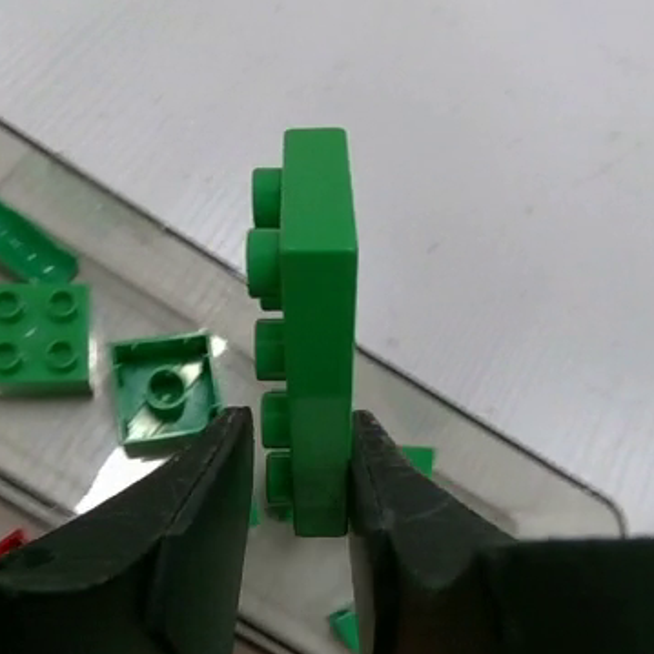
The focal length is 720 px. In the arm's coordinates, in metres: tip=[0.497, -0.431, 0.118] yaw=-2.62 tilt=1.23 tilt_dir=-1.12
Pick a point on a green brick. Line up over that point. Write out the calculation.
Green brick: pixel (166, 399)
Spot straight below the gripper: (292, 423)
Error right in the image ≈ -0.026 m
Error up in the image ≈ 0.022 m
Image right, in the arm's axes = (cos(yaw), sin(yaw)) = (cos(-2.62), sin(-2.62)) = (-0.867, -0.498)
Image up, in the arm's axes = (-sin(yaw), cos(yaw)) = (0.498, -0.867)
Move = error right * image right + error up * image up = -0.026 * (-0.867, -0.498) + 0.022 * (0.498, -0.867) = (0.033, -0.006) m
New position = tip + move = (0.497, -0.431) + (0.033, -0.006) = (0.530, -0.437) m
Length of the move = sqrt(0.033^2 + (-0.006)^2) = 0.034 m
Lined up before the move (within 0.02 m)? 0.034 >= 0.02, so no
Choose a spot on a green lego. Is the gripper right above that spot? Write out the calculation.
Green lego: pixel (33, 321)
Spot straight below the gripper: (292, 423)
Error right in the image ≈ -0.067 m
Error up in the image ≈ 0.043 m
Image right, in the arm's axes = (cos(yaw), sin(yaw)) = (cos(-2.62), sin(-2.62)) = (-0.867, -0.498)
Image up, in the arm's axes = (-sin(yaw), cos(yaw)) = (0.498, -0.867)
Move = error right * image right + error up * image up = -0.067 * (-0.867, -0.498) + 0.043 * (0.498, -0.867) = (0.080, -0.004) m
New position = tip + move = (0.497, -0.431) + (0.080, -0.004) = (0.577, -0.435) m
Length of the move = sqrt(0.080^2 + (-0.004)^2) = 0.080 m
Lined up (within 0.02 m)? 0.080 >= 0.02, so no
